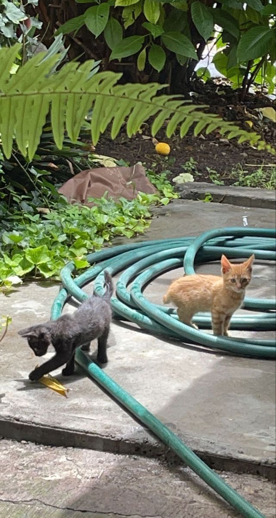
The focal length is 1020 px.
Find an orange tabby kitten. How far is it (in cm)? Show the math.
Location: (211, 294)
Edge pixels: (165, 303), (251, 275)
Span in pixels = √((251 − 165)² + (303 − 275)²) = 90 px
True span ≈ 18.6 cm
Distance = focal length × true span / span in pixels = 1020 × 18.6 / 90 = 210.8 cm
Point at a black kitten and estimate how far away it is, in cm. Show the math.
Location: (72, 333)
Edge pixels: (29, 373), (112, 292)
Span in pixels = √((112 − 29)² + (373 − 292)²) = 116 px
True span ≈ 21.8 cm
Distance = focal length × true span / span in pixels = 1020 × 21.8 / 116 = 191.7 cm
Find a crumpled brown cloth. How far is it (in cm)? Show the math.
Location: (108, 183)
Edge pixels: (58, 189), (148, 180)
Span in pixels = √((148 − 58)² + (189 − 180)²) = 90 px
True span ≈ 27.0 cm
Distance = focal length × true span / span in pixels = 1020 × 27.0 / 90 = 306.0 cm
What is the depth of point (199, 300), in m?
2.092
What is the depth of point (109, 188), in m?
3.021
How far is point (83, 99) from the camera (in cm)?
127.1
